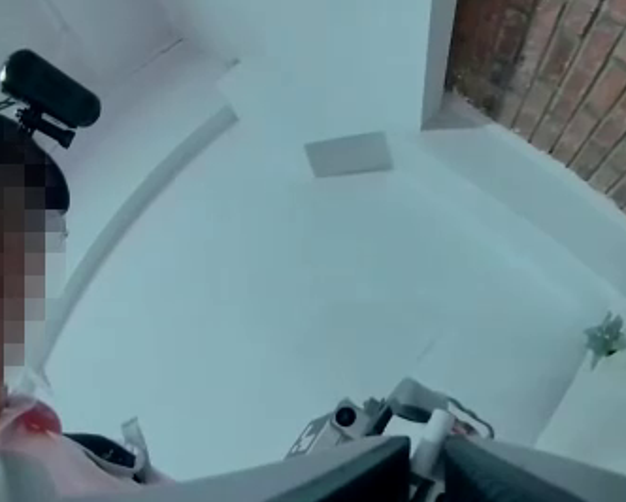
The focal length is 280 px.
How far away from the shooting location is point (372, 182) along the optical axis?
83.4cm

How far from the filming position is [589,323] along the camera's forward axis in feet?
1.544

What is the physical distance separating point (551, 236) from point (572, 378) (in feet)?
1.204

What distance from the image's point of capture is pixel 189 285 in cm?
89.1

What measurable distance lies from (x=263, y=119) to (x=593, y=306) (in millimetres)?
1152

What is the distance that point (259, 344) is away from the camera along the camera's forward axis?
74.4cm

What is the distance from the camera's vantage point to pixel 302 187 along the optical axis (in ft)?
2.954

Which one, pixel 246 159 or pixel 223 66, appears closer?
pixel 246 159

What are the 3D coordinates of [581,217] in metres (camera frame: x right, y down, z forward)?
(0.601, -0.105, 0.464)

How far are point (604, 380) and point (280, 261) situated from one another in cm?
81.6

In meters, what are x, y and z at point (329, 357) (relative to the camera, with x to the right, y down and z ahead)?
(0.029, 0.255, 0.671)

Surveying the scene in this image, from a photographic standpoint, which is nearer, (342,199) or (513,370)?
(513,370)

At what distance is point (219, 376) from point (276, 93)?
2.723 ft

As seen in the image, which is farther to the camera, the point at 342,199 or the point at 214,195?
the point at 214,195

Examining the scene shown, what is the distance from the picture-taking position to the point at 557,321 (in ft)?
1.664

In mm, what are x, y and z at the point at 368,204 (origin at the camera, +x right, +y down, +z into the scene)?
(151, -133, 805)

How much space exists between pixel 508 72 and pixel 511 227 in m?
0.369

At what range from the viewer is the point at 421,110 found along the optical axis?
63.0 centimetres

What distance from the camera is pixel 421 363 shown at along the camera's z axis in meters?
0.591

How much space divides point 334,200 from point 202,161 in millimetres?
566

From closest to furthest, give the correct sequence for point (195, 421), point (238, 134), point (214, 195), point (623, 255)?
point (623, 255) → point (195, 421) → point (214, 195) → point (238, 134)

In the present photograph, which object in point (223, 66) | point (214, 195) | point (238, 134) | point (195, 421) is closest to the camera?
point (195, 421)

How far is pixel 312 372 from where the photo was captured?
0.669 m
